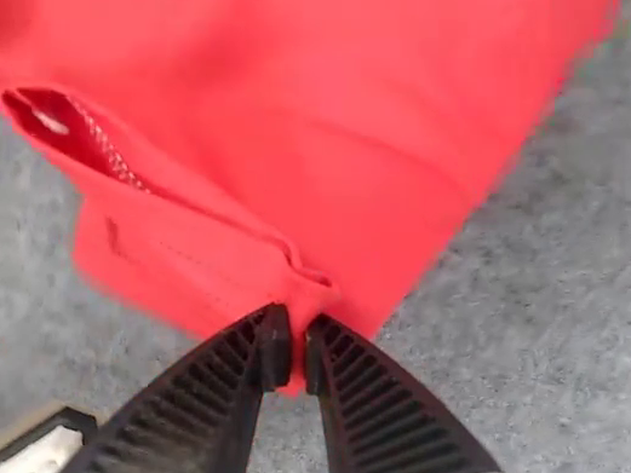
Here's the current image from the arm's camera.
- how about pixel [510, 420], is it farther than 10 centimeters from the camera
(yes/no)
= yes
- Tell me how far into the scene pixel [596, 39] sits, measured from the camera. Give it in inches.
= 7.8
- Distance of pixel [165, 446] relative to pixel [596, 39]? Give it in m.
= 0.199
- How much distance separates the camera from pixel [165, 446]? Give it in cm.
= 8.7
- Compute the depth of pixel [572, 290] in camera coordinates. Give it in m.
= 0.230
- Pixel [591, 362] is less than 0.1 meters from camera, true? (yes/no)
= no
